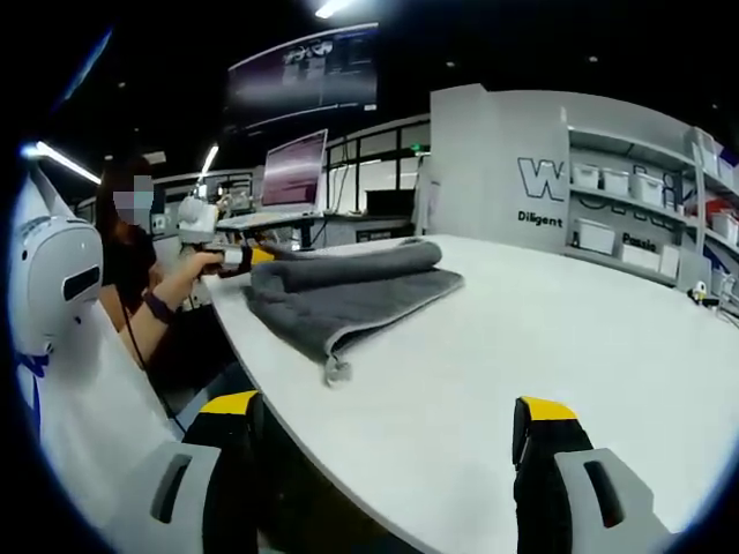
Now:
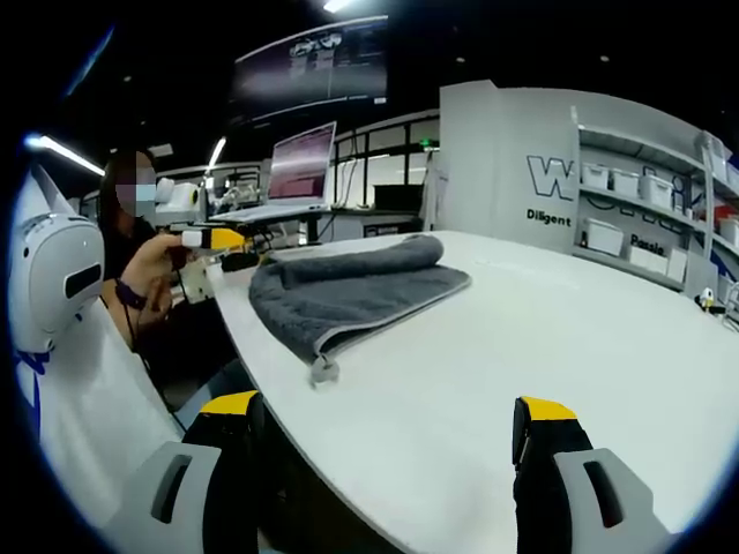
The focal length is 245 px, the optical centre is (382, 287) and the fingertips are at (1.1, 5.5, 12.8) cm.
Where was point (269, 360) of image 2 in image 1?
[277, 361]
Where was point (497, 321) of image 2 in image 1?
[490, 319]
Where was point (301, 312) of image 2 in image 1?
[306, 314]
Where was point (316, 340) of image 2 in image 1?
[326, 341]
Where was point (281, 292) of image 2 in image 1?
[283, 295]
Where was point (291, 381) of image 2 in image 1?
[303, 381]
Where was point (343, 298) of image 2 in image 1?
[346, 300]
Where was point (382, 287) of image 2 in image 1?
[383, 289]
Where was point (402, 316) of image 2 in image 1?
[404, 316]
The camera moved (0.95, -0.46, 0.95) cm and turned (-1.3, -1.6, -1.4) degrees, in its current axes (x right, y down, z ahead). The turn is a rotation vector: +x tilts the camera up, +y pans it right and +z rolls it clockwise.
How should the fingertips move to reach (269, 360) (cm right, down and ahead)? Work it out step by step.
In image 1: (277, 361)
Lens distortion: too large to triangulate
Depth ≈ 21.4 cm
Right of the camera ≈ -11.1 cm
Down from the camera ≈ 7.2 cm
Offset = (right, down, depth) - fingertips = (-11.1, 7.2, 21.4) - (1.1, 5.5, 12.8) = (-12.2, 1.7, 8.6) cm
Would closing now pinch that exact spot? no
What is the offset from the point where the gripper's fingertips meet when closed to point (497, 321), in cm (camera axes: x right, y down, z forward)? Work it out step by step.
In image 1: (490, 319)
Lens distortion: small
Without the rotation = (490, 319) rotated by (1.3, 1.6, 1.4) degrees = (497, 316)
Shift in y = 316 - 321 = -5 px, too small to triangulate
Depth ≈ 30.7 cm
Right of the camera ≈ 15.6 cm
Down from the camera ≈ 4.7 cm
Offset = (right, down, depth) - fingertips = (15.6, 4.7, 30.7) - (1.1, 5.5, 12.8) = (14.5, -0.8, 17.9) cm
Would closing now pinch that exact spot? no
